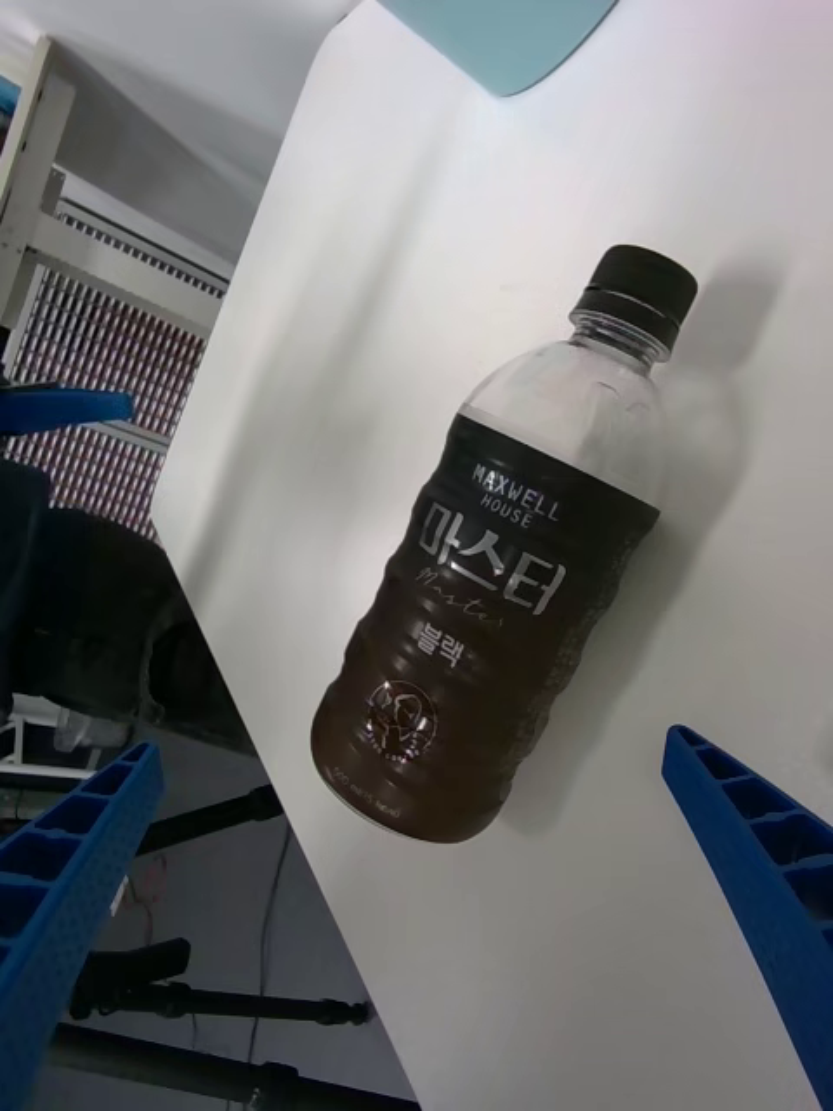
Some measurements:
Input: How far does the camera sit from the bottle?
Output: 7.2 inches
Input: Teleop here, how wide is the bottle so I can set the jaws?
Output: 2.6 inches
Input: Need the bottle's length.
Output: 7.2 inches
